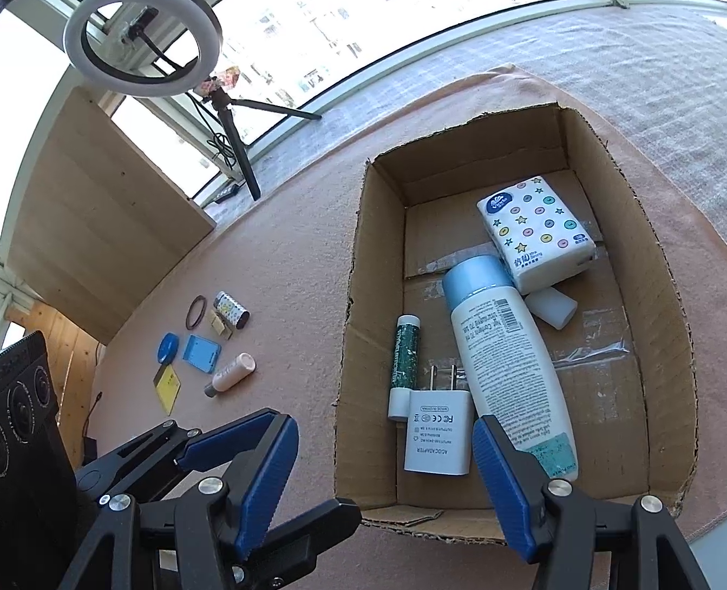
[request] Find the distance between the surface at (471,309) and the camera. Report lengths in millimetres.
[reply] about 184 millimetres
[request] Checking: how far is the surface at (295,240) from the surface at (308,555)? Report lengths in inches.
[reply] about 13.2 inches
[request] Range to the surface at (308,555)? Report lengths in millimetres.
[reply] about 81 millimetres
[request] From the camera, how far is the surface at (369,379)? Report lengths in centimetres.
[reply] about 19.2 centimetres
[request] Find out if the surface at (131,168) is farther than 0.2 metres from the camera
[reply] yes
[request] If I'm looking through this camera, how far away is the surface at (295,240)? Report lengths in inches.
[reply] about 14.9 inches
